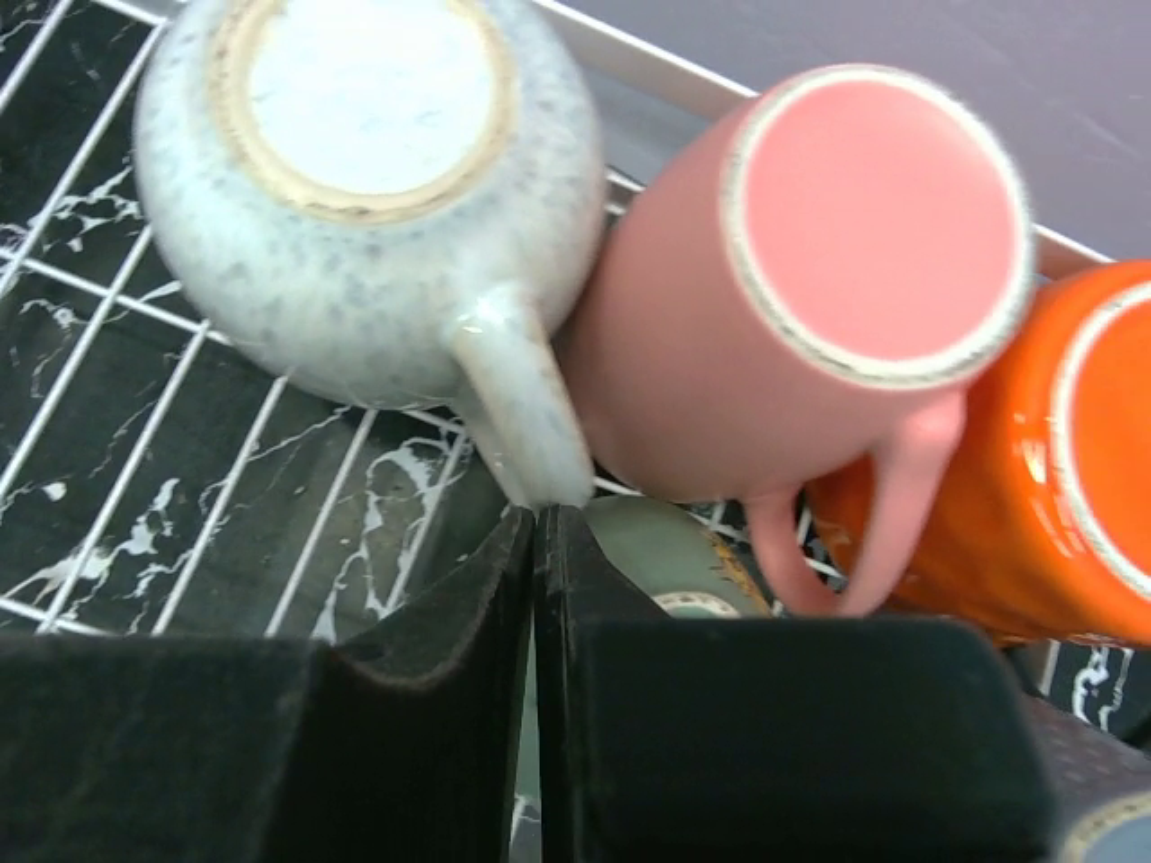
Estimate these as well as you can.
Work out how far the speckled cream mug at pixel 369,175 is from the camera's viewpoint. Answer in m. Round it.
0.12

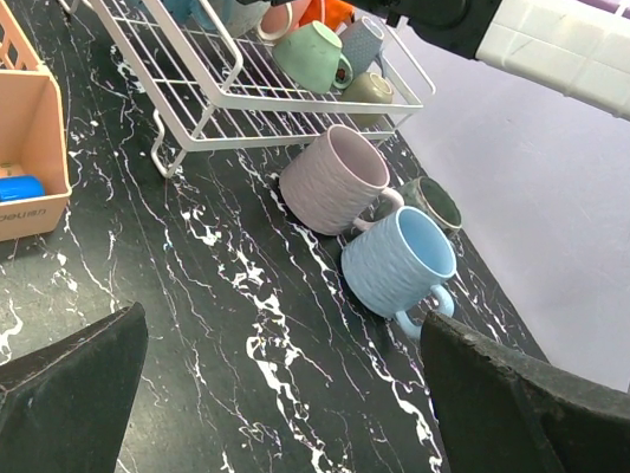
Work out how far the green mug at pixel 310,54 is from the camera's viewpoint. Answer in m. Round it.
0.59

